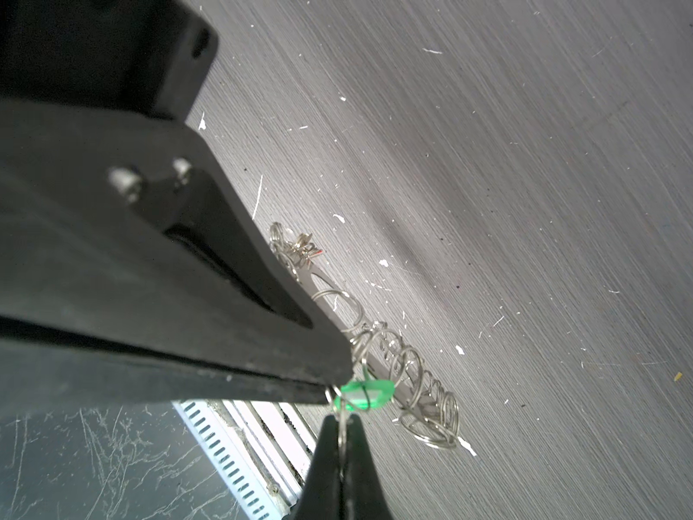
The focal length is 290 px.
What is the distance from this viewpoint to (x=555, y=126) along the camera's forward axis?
347mm

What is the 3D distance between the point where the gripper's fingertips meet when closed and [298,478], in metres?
0.361

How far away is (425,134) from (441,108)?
33 millimetres

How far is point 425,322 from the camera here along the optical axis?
361 millimetres

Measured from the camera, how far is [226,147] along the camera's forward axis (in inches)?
14.35

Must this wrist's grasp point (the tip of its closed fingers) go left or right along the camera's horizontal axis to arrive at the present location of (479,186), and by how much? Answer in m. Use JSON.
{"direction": "right", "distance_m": 0.162}

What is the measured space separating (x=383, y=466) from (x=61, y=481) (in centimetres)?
43.5

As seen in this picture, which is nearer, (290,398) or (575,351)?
(290,398)

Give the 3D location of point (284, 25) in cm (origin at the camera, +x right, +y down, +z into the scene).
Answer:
(-7.6, -26.7, 35.7)

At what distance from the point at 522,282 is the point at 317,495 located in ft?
1.198

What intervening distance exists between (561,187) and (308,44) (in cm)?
34.4

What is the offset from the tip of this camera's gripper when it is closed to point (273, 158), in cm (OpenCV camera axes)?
(-8.9, -16.9, 26.9)

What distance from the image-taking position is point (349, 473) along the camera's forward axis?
66mm

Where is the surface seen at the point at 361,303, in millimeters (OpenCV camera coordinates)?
(18, 52, 363)

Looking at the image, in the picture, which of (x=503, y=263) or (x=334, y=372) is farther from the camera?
(x=503, y=263)

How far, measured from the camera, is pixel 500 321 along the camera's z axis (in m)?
0.356

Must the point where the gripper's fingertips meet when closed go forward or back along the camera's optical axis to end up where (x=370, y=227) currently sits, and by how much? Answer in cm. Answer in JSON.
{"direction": "forward", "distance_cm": 26.6}

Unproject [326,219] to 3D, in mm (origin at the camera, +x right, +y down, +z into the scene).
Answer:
(-26, -46, 362)

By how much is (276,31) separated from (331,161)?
0.531 feet

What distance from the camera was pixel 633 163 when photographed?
345 mm

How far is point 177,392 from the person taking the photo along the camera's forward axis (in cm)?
6.1

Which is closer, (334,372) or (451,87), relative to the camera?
(334,372)

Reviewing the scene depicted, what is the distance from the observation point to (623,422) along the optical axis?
1.161 ft

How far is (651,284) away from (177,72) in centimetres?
49.1

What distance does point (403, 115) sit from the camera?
354 mm
